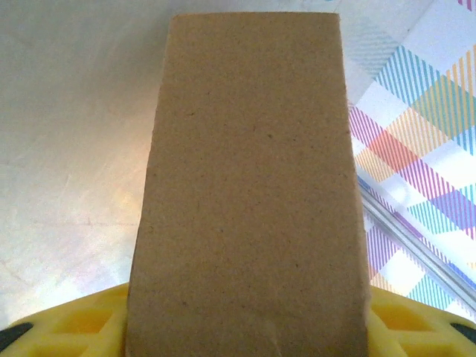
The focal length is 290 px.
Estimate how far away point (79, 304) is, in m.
0.07
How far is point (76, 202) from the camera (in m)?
0.13
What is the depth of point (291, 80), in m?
0.07
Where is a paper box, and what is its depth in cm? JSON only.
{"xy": [249, 186], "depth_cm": 6.4}
